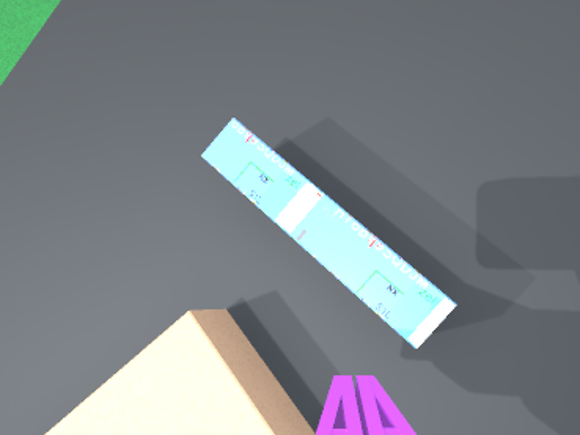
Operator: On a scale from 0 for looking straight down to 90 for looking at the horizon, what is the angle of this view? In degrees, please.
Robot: 20
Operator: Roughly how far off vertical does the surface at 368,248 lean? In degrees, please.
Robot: 90
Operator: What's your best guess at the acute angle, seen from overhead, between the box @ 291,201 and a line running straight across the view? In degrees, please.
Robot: 43
